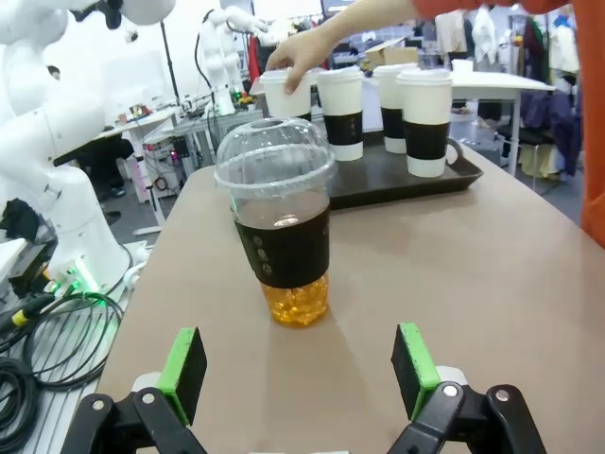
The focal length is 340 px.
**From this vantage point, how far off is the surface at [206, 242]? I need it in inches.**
Around 18.2 inches.

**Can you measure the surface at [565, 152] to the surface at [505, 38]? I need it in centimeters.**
Around 324.6 centimeters, point to point.

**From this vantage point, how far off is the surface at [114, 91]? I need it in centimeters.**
The depth is 196.6 centimeters.

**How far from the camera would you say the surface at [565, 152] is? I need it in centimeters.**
Approximately 209.4 centimeters.

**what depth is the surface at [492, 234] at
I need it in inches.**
15.1 inches or so.

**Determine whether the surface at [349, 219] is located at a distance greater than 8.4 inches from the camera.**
Yes.

